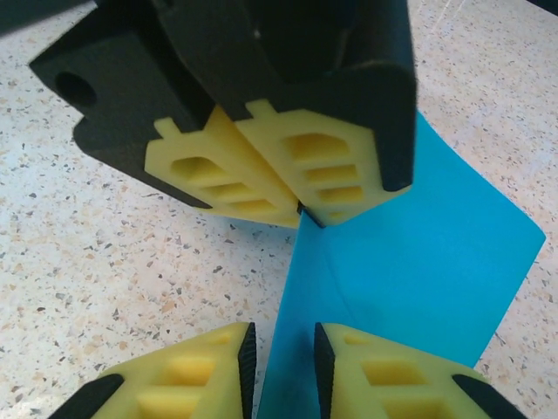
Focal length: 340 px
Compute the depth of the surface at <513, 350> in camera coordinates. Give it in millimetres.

150 millimetres.

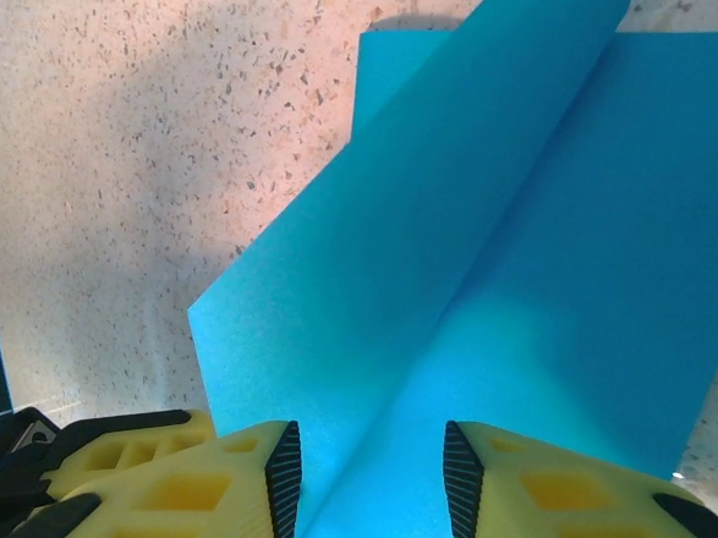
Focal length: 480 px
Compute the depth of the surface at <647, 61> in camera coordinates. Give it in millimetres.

83 millimetres.

